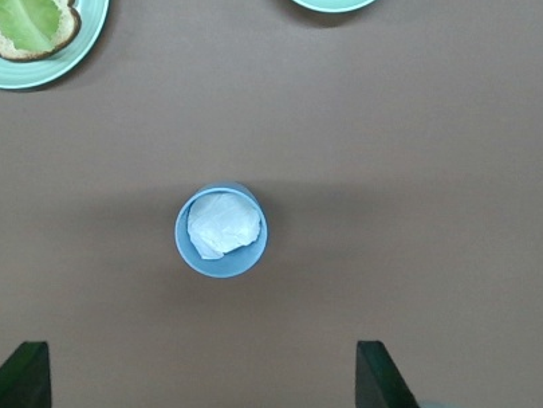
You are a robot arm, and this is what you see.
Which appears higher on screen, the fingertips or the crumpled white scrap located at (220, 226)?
The crumpled white scrap located at (220, 226).

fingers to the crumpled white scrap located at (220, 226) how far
324mm.

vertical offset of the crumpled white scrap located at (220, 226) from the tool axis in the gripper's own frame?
32mm down.

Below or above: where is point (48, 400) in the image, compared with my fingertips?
Below.

